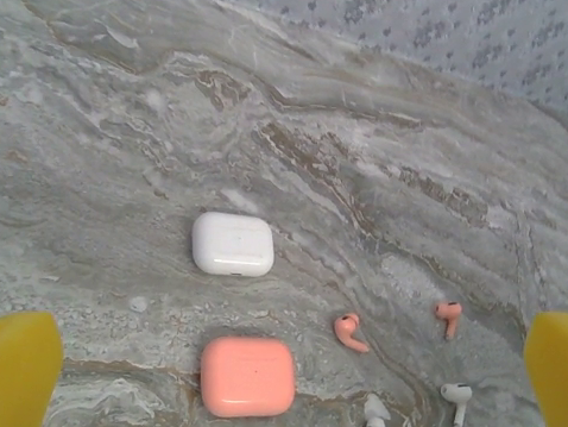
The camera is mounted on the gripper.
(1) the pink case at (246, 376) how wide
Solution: Close to 2.3 inches.
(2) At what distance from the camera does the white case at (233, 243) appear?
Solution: The camera is 12.7 inches from the white case at (233, 243).
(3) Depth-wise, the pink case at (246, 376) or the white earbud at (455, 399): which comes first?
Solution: The pink case sits closer.
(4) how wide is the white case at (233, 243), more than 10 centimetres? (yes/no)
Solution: no
